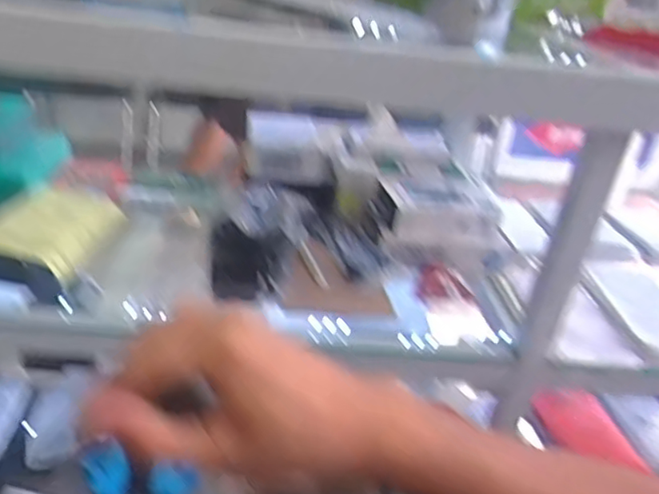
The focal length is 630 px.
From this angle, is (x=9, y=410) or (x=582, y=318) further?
(x=9, y=410)

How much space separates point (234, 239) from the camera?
1.823 feet

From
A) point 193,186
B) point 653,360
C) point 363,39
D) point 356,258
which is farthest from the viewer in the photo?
point 193,186

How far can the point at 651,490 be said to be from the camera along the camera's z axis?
0.35m

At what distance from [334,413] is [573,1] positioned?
51.6 centimetres

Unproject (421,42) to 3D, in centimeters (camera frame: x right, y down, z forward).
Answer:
(6.9, -15.3, 47.6)

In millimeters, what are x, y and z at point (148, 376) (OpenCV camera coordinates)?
(-81, 58, 276)

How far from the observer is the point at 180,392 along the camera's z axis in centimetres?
27.8

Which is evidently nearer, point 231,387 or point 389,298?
point 231,387

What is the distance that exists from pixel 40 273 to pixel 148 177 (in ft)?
0.90

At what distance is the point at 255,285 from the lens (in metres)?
0.55

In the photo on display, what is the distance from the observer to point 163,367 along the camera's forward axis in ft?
0.91

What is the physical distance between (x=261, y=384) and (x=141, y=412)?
0.05 meters

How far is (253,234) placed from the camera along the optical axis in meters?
0.56

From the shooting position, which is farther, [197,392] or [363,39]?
[363,39]

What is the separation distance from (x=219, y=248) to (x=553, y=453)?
12.37 inches

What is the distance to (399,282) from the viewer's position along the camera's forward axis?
63.8cm

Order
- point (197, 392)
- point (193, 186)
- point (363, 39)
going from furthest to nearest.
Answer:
point (193, 186) → point (363, 39) → point (197, 392)

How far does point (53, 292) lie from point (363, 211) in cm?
34.9

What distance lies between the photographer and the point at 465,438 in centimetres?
33.1

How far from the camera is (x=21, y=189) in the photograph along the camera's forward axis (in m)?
0.67

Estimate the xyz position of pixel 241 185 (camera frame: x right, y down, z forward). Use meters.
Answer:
(-0.103, -0.071, 0.730)

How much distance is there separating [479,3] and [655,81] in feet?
0.56
